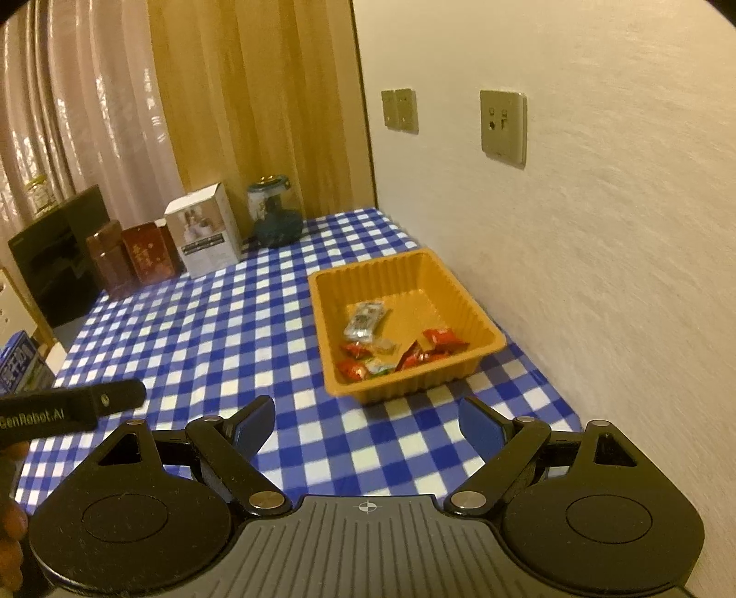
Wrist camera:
additional distance pixel (x=79, y=379) beyond pixel (x=612, y=383): 22.4 cm.
pixel (x=384, y=115)-pixel (x=549, y=320) closer to camera: Pixel (x=549, y=320).
range pixel (x=178, y=88) to pixel (x=384, y=115): 52.0 cm.
